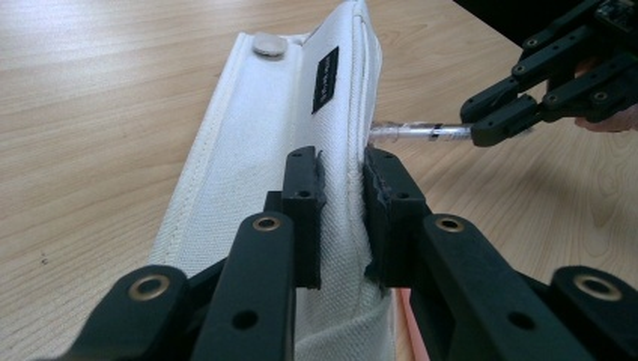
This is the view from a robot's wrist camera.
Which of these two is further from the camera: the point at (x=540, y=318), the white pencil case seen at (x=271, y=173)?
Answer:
white pencil case seen at (x=271, y=173)
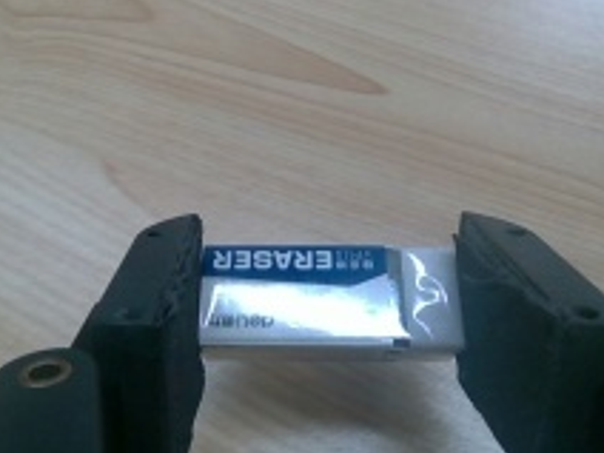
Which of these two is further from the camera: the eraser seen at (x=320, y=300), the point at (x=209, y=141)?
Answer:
point at (x=209, y=141)
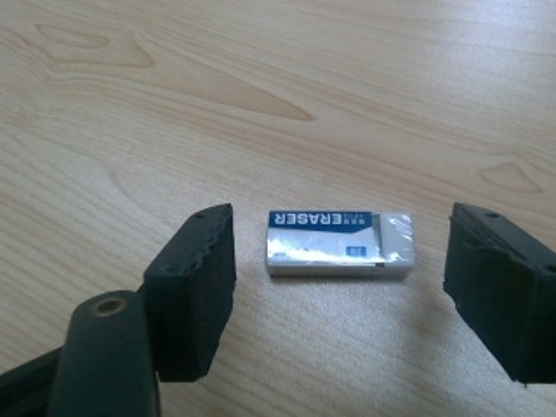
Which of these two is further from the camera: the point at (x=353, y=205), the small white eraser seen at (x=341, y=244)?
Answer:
point at (x=353, y=205)
